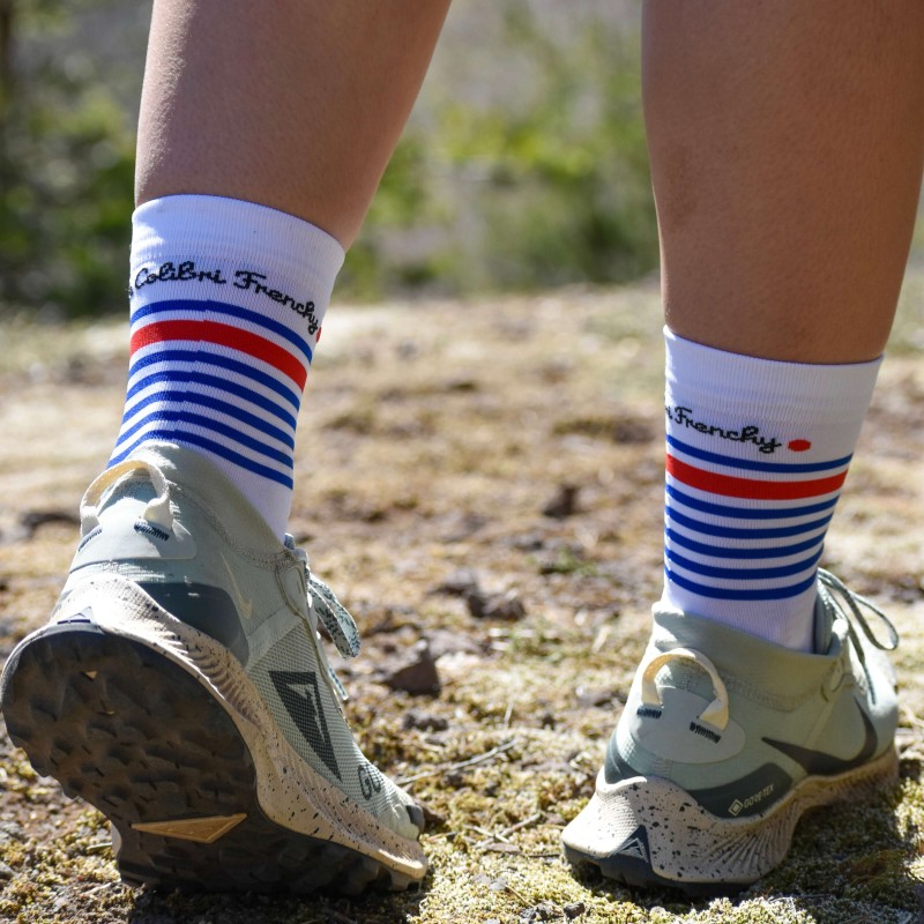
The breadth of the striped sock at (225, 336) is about 8.1cm.
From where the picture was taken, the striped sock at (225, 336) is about 77.1cm away.
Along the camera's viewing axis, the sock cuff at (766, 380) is 78.9cm out.
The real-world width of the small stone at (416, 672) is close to 2.6cm.
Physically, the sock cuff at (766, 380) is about 9.0cm in length.
